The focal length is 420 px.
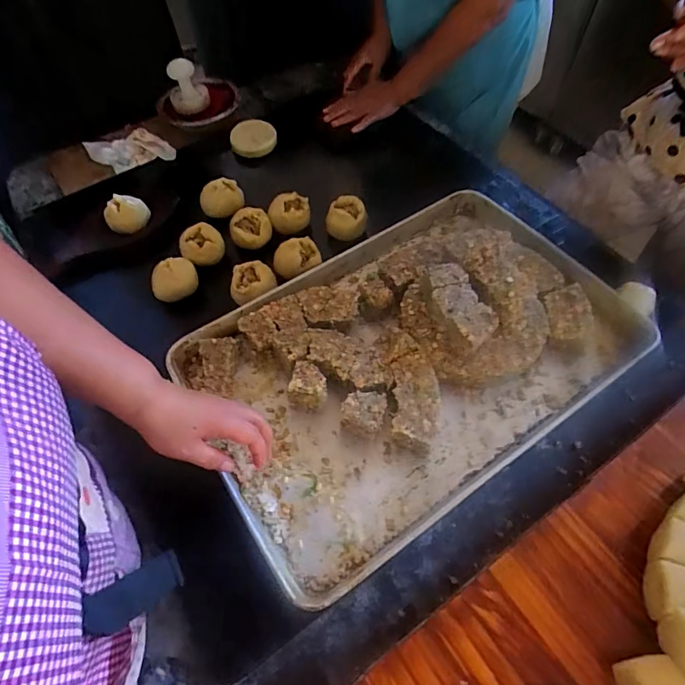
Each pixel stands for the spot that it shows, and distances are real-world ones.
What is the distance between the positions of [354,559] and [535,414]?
0.31 meters

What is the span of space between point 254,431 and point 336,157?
0.84 m

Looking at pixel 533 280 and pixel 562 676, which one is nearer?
pixel 562 676

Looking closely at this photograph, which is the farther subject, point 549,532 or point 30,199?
point 30,199

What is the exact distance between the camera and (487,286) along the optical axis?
59.7cm

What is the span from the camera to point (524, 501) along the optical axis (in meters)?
0.55

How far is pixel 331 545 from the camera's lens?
50.9 cm

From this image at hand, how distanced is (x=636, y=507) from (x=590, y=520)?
59mm

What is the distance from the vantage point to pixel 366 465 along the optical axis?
1.848 ft

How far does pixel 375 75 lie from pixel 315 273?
2.347ft

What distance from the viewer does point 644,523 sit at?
1.608 feet

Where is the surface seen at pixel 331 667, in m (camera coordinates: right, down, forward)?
(-0.012, 0.362, 0.473)

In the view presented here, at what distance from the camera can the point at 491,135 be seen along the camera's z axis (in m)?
1.10

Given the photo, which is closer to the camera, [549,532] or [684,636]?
[684,636]

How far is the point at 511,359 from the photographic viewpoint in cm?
58.3

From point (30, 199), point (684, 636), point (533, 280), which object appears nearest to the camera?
point (684, 636)

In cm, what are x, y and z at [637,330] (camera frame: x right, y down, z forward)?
(43.7, -1.7, 62.9)

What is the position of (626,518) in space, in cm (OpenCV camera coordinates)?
(32.8, 20.4, 49.0)

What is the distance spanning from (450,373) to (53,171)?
3.468 feet

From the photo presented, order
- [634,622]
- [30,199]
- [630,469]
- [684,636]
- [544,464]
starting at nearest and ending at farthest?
[684,636]
[634,622]
[630,469]
[544,464]
[30,199]

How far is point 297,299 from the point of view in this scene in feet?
2.09

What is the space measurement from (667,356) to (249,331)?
639 mm

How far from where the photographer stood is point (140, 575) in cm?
34.5
